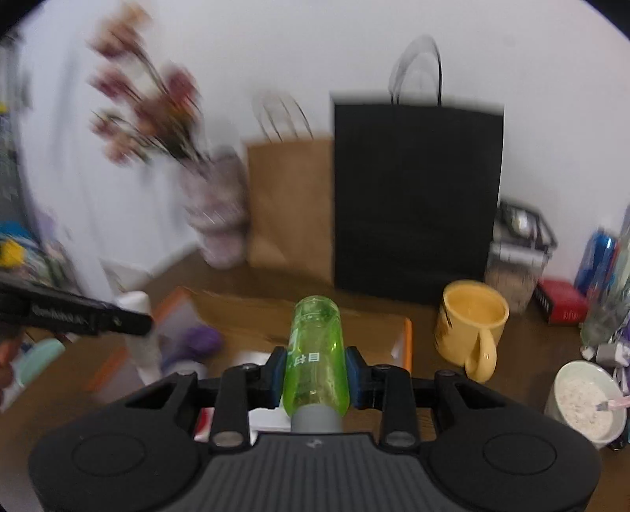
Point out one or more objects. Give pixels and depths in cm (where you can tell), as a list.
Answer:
- yellow mug (470,322): 31.3 cm
- red box (563,301): 37.6 cm
- clear green bottle (315,354)
- white bowl (586,398)

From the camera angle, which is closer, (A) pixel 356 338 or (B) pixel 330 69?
(A) pixel 356 338

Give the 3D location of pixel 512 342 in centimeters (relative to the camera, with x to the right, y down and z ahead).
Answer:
(29.9, 8.9, 36.9)

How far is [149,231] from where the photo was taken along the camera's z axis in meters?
0.83

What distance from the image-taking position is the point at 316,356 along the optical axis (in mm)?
124

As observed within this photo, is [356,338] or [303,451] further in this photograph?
[356,338]

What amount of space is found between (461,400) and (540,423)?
2.5cm

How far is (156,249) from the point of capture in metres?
0.87

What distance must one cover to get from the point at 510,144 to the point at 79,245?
1725 mm

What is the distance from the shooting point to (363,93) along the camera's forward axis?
0.42 meters

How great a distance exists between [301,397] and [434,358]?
1.028 ft

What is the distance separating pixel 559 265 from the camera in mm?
427

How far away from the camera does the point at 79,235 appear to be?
3.566 ft

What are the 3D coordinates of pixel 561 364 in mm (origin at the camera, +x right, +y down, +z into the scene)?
(369, 120, 313)

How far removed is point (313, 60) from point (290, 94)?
8.1 centimetres

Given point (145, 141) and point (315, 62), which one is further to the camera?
point (145, 141)

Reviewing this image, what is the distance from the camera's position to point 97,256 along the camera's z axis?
3.578 ft

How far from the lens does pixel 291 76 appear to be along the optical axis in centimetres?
44.5
